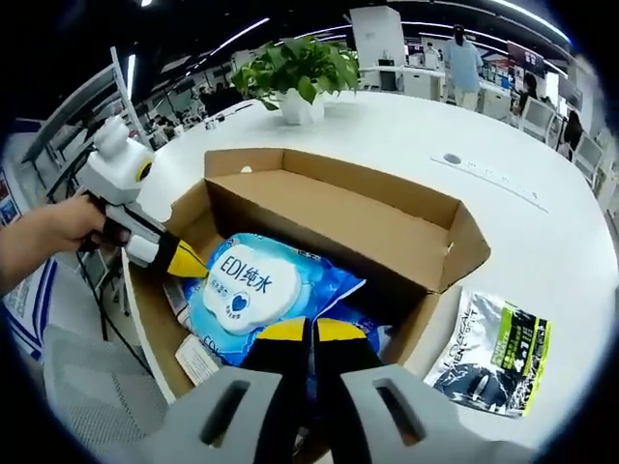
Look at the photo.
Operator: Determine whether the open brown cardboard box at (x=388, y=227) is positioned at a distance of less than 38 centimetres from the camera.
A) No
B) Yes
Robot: B) Yes
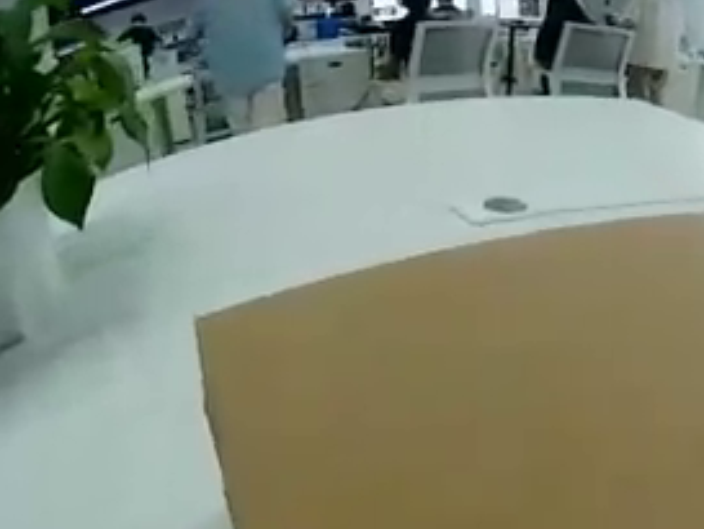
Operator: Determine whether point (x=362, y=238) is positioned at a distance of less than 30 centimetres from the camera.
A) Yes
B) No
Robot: B) No
